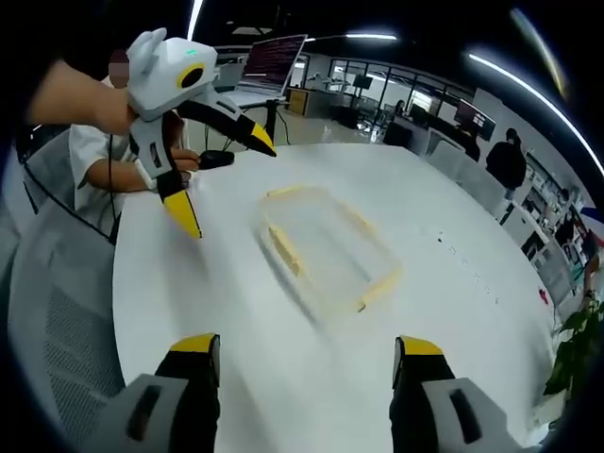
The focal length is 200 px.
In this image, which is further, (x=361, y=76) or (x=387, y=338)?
(x=361, y=76)

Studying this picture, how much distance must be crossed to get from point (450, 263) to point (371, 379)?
0.29 metres

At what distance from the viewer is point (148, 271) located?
221 millimetres

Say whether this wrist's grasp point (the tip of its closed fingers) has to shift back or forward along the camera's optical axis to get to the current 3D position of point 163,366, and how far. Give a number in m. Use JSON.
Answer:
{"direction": "back", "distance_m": 0.068}

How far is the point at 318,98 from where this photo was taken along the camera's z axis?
12.388 ft

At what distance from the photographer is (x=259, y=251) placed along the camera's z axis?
0.915 ft

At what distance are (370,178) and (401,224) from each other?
7.21 inches

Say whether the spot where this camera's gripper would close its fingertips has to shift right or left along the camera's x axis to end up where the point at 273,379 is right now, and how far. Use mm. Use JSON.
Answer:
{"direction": "left", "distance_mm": 42}

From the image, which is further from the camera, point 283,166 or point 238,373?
point 283,166

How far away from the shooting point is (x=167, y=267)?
0.23m

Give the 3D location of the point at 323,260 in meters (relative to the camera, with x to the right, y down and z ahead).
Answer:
(0.029, 0.026, 0.285)

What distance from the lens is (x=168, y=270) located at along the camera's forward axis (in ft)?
0.76

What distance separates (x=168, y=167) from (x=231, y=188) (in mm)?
244

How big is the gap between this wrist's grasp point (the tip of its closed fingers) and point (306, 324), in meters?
0.10

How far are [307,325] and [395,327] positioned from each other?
118 mm

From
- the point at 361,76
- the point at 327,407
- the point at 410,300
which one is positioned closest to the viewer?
the point at 327,407

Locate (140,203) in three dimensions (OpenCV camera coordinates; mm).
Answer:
(-346, -82, 313)

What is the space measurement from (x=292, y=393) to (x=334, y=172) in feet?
1.57

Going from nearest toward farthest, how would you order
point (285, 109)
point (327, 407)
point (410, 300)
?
point (327, 407) → point (410, 300) → point (285, 109)

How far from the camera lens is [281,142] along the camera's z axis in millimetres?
2595

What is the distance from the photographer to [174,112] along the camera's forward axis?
15.4cm

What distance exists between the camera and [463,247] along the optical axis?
14.54 inches

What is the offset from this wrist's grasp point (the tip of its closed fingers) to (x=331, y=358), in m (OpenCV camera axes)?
(0.020, 0.073, 0.063)

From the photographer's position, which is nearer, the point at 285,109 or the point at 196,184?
the point at 196,184

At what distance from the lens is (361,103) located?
394.0 cm

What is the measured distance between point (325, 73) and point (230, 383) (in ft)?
19.18

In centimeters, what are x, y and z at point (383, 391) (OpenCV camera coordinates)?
(9.1, 16.9, 16.4)
